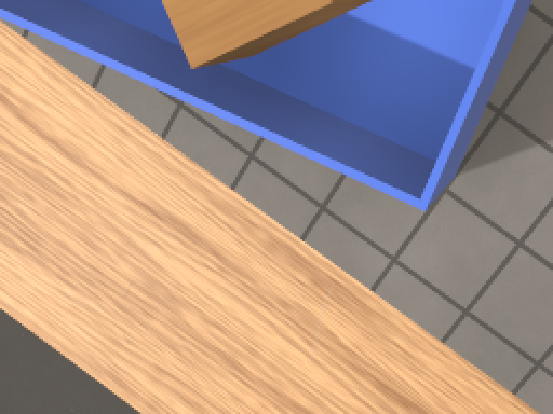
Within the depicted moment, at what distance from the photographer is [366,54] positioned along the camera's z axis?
1.165 feet

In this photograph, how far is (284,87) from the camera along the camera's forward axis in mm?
370

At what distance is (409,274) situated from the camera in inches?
14.64

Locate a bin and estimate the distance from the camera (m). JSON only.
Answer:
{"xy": [327, 76], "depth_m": 0.362}

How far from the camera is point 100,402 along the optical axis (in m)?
1.322

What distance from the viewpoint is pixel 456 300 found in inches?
14.45

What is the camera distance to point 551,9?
1.084ft
